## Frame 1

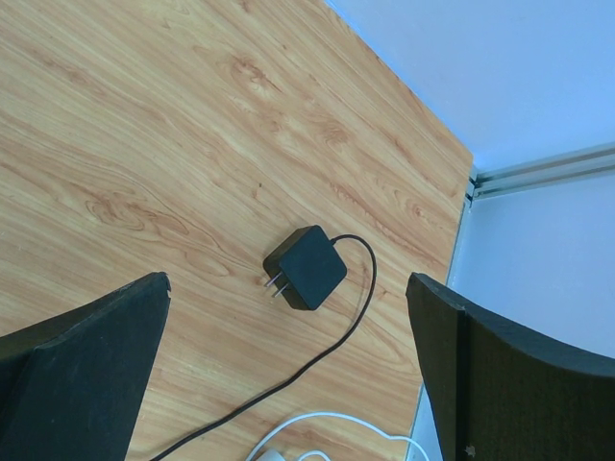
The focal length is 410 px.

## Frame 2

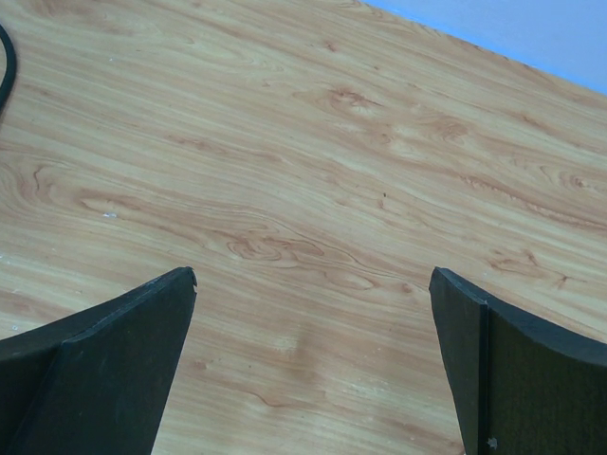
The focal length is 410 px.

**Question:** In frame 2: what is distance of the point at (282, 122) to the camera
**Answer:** 15.8 inches

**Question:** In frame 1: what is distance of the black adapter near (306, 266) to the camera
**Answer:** 15.2 inches

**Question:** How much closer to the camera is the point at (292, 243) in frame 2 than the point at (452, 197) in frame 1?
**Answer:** 9.3 inches

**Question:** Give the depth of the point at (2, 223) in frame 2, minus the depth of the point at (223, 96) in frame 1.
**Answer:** -2.5 inches

